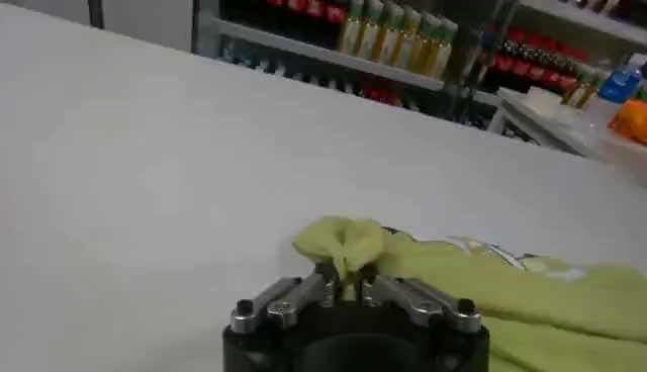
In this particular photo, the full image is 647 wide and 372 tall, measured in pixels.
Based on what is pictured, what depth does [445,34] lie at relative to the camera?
1216 mm

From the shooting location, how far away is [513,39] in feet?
4.17

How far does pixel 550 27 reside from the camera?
128.7 cm

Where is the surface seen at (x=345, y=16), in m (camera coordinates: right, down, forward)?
(0.073, -0.613, 1.172)

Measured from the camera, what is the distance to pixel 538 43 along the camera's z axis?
1286 mm

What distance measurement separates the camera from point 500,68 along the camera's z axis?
128.8 centimetres

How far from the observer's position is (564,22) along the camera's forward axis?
1272 millimetres

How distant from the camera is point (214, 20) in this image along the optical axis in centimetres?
117.1

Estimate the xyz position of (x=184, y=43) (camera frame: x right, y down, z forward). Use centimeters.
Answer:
(-51.6, -54.0, 122.2)

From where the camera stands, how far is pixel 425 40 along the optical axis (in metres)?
1.22

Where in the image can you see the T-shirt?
(344, 244)
